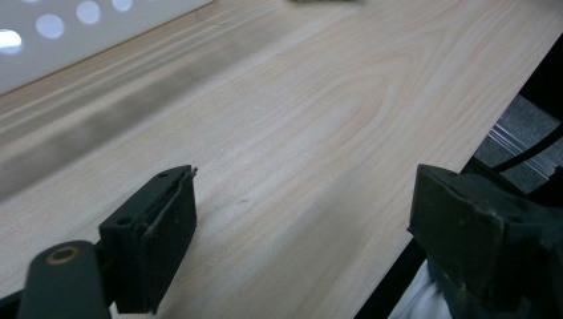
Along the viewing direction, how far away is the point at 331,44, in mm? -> 167 millimetres
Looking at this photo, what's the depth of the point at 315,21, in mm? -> 174 millimetres
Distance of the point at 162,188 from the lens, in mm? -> 76 millimetres
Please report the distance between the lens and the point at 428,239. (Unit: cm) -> 8.4 centimetres
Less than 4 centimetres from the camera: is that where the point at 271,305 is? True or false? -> false
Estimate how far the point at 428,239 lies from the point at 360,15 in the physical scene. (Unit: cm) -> 15.4 centimetres
